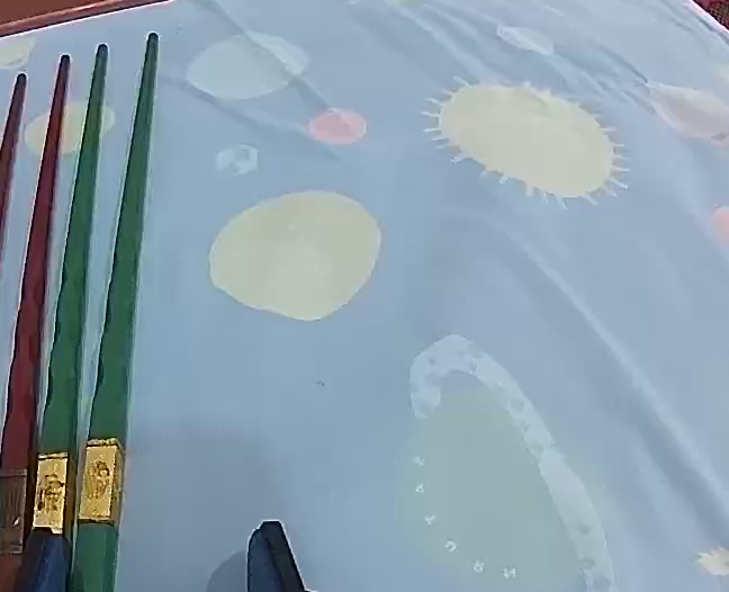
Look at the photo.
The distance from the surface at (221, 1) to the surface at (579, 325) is 22.6 centimeters.
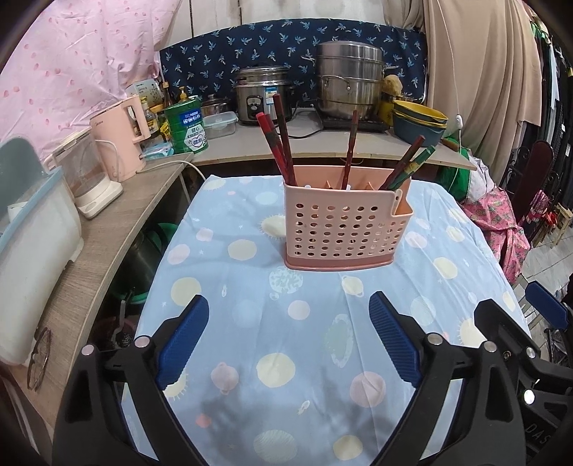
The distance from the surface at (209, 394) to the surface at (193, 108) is 73.3 centimeters.
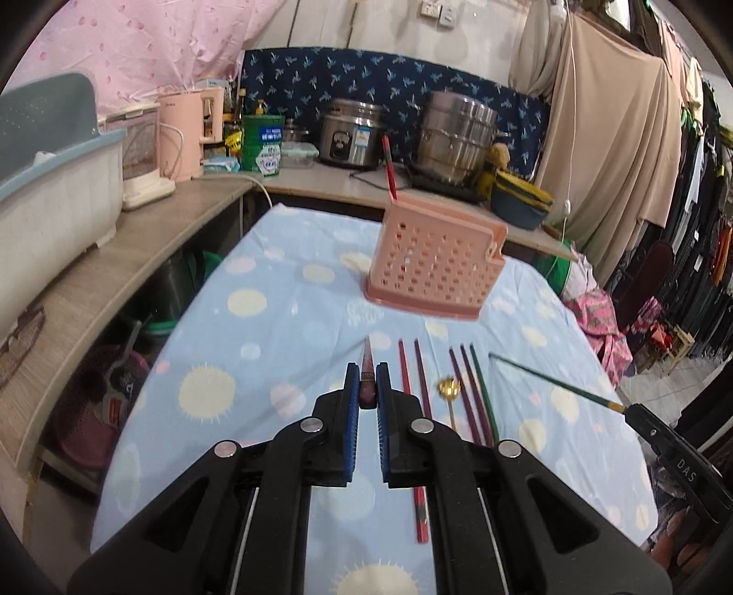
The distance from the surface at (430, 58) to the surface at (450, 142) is 63.0 centimeters.
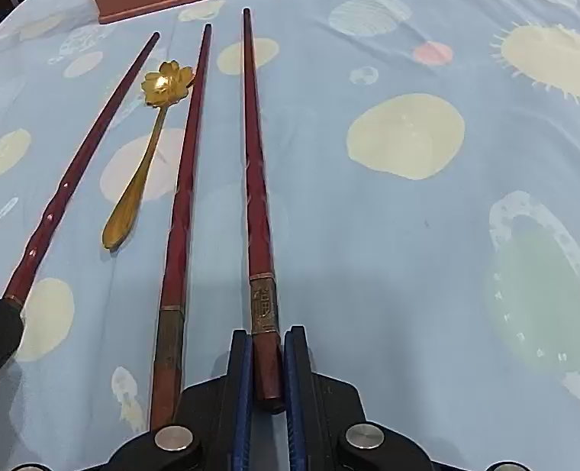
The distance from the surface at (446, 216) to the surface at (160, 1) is 28.4 centimeters.
